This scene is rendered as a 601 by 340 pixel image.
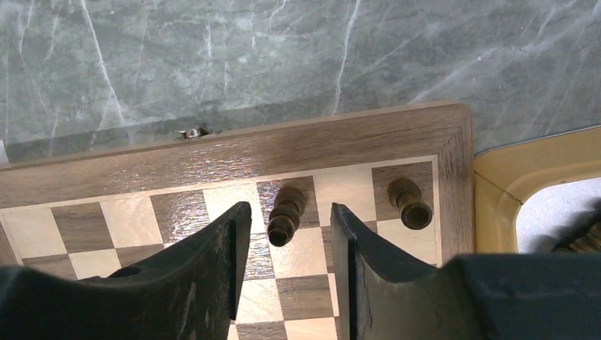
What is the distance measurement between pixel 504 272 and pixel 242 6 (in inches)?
7.24

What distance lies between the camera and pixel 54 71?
0.646 feet

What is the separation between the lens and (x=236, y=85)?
193mm

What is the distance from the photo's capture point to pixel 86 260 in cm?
20.4

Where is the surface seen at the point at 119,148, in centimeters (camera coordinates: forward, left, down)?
(18.9, 10.1, -1.2)

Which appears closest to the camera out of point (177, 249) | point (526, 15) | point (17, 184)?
point (177, 249)

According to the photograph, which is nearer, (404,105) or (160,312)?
(160,312)

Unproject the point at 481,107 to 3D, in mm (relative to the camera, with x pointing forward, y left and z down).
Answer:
(187, -101, -35)

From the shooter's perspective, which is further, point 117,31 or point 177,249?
point 117,31

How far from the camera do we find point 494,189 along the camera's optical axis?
161 mm

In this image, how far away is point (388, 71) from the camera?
0.185 meters

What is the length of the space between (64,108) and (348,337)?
0.207 metres

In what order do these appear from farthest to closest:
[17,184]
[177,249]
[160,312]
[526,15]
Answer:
[17,184] → [526,15] → [177,249] → [160,312]

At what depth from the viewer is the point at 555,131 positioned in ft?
0.617

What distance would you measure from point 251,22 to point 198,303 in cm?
15.1

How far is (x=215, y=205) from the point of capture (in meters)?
0.188

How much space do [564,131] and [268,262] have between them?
0.603 feet

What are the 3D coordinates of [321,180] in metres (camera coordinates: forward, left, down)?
(0.180, -0.011, 0.006)

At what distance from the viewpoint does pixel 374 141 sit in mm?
172

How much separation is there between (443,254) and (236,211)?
120mm

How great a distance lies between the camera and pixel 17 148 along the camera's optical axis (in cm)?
21.3

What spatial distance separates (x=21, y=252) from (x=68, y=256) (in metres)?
0.030

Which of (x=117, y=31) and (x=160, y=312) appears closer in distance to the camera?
(x=160, y=312)
